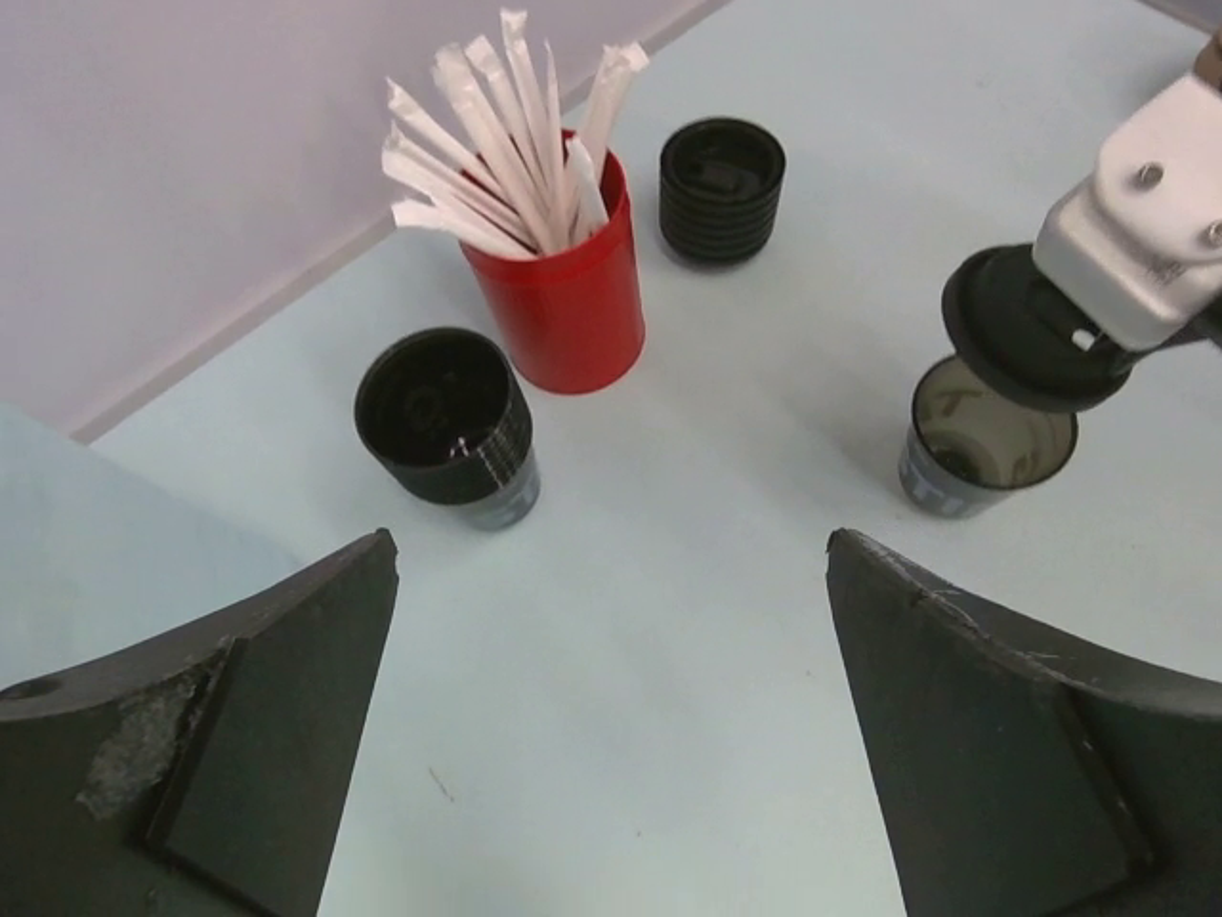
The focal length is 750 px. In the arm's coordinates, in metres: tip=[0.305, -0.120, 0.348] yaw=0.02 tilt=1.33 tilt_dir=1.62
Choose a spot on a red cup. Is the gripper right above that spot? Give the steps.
Red cup: pixel (566, 306)
Going straight down, the gripper lands at: (682, 731)
Offset right in the picture: about -0.057 m
Offset up in the picture: about 0.237 m
Picture right, in the arm's axes = (cos(yaw), sin(yaw)) = (cos(0.02), sin(0.02)) = (1.000, 0.020)
Picture up, in the arm's axes = (-sin(yaw), cos(yaw)) = (-0.020, 1.000)
Move = offset right * picture right + offset up * picture up = -0.057 * (1.000, 0.020) + 0.237 * (-0.020, 1.000) = (-0.062, 0.236) m
Target = tip + move = (0.305, -0.120) + (-0.062, 0.236) = (0.243, 0.116) m
Distance to move = sqrt((-0.062)^2 + 0.236^2) = 0.244 m
Lined up (within 0.02 m)? 0.244 >= 0.02, so no
